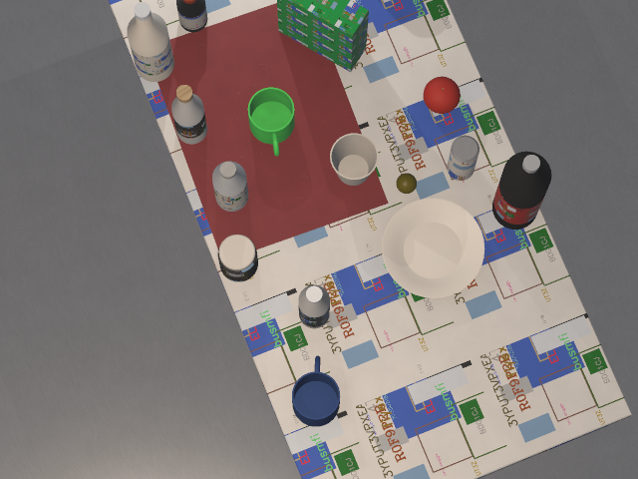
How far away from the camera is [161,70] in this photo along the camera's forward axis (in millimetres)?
3893

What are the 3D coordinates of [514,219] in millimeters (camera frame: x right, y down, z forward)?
(368, -38, 3802)

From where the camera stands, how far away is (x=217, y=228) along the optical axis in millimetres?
3876

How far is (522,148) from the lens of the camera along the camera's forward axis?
15.511 feet

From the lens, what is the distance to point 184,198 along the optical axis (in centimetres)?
469.8

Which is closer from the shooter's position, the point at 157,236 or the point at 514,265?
the point at 514,265

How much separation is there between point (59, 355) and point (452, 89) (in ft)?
4.090

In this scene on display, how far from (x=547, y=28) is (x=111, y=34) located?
1035 millimetres

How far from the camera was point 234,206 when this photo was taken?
384.7 cm

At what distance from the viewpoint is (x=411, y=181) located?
386.0cm

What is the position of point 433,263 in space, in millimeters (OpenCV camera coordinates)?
(218, 47, 3857)

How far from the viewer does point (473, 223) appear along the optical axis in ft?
12.653

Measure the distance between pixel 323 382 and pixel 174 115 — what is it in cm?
57.3

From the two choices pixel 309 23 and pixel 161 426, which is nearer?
pixel 309 23

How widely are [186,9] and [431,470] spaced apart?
0.989m

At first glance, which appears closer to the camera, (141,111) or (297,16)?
(297,16)

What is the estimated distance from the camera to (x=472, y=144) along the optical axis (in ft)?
12.396
